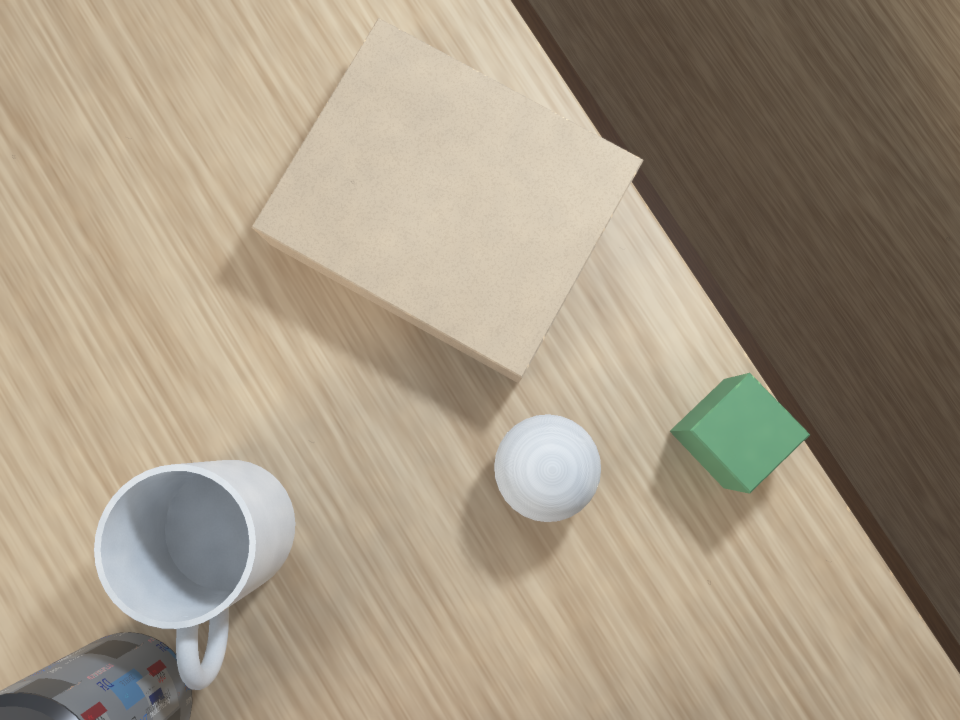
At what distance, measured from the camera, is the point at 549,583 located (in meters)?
0.431

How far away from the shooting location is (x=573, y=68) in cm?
120.1

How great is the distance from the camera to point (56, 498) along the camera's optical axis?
0.435 meters

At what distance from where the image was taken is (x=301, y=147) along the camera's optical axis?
1.363 feet

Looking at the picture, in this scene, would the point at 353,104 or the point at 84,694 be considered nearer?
the point at 84,694

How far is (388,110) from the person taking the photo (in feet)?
1.371

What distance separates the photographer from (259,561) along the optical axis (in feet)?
1.204

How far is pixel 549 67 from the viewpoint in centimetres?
46.2

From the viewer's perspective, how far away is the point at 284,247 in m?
0.420

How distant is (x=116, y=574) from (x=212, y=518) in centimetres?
7.1

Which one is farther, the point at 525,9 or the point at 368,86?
the point at 525,9

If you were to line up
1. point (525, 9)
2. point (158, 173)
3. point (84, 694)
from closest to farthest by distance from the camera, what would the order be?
point (84, 694) → point (158, 173) → point (525, 9)

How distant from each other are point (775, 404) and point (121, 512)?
332mm

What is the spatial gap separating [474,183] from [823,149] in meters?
0.486

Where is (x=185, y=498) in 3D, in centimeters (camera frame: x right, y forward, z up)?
(-16.6, 43.2, -7.8)

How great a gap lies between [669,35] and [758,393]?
2.069 ft

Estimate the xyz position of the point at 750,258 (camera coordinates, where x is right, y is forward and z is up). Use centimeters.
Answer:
(36.0, 102.0, 13.5)
